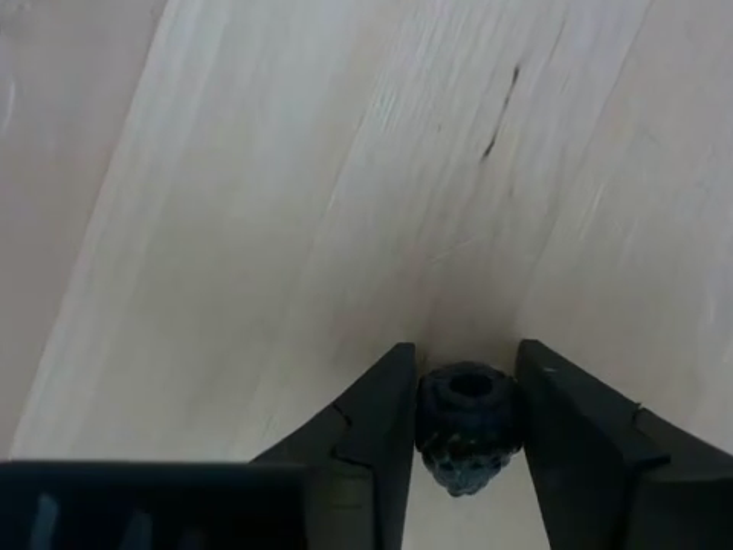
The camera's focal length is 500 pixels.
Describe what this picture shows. A black two-fingered gripper holds a small, dark, bumpy object that looks like a berry above a pale wooden surface.
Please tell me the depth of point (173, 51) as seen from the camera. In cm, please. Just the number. 9.8
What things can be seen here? A black gripper, a small dark berry-like object and a pale wood-grain surface with a dark mark are in view.
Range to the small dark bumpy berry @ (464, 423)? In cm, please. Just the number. 8.5
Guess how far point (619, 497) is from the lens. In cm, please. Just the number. 5.8
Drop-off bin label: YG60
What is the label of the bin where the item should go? The drop-off bin label is YG60.
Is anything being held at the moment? Yes, something is held.
